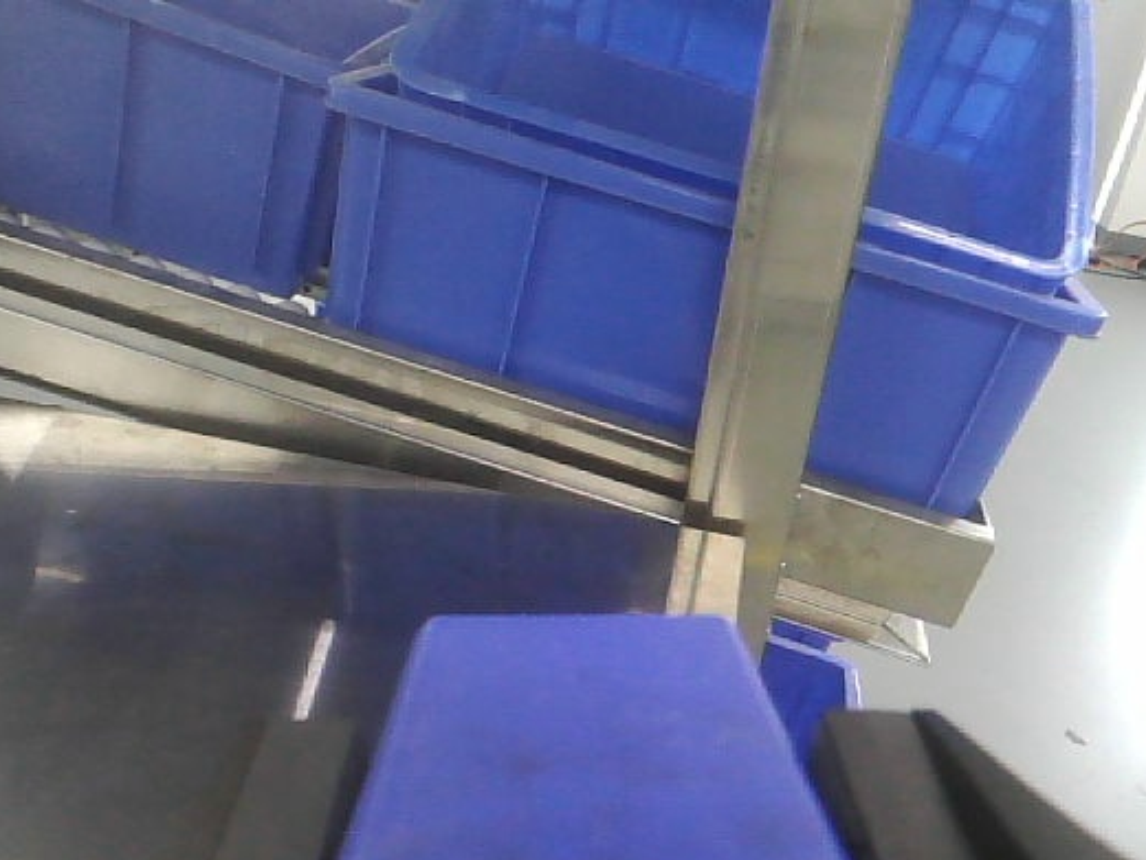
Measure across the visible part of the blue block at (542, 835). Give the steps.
Actual size: about 3.8 cm
Endpoints: (350, 835), (834, 835)
Apparent size = 834 - 350 = 484 px
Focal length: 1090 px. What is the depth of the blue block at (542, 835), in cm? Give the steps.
Depth = focal length * actual size / apparent size = 1090 * 3.8 / 484 = 8.6 cm
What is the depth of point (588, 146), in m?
0.633
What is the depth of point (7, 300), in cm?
66.4
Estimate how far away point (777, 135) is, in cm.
54.1
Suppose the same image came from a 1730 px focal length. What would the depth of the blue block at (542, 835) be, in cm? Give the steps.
Depth = focal length * actual size / apparent size = 1730 * 3.8 / 484 = 13.6 cm
